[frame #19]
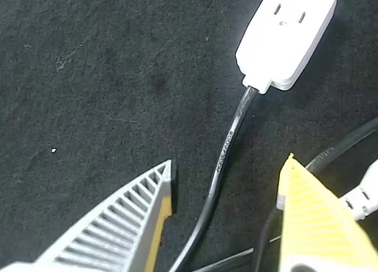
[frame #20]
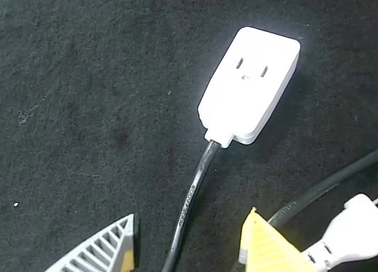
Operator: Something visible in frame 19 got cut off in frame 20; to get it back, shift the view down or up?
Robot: Down
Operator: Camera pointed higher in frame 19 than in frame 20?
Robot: No
